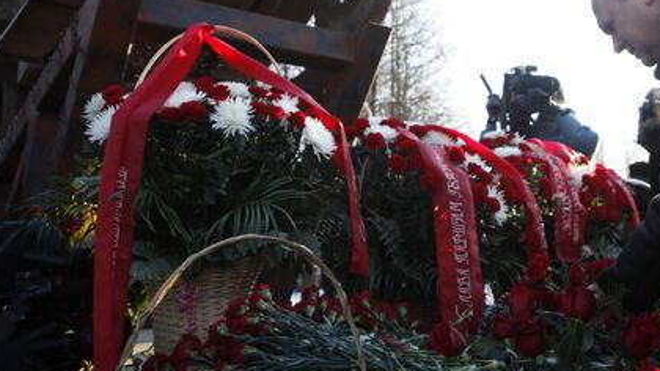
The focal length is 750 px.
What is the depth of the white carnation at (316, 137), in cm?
233.0
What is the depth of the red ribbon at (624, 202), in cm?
321.9
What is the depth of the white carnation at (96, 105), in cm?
238.9
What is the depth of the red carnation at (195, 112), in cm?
214.8
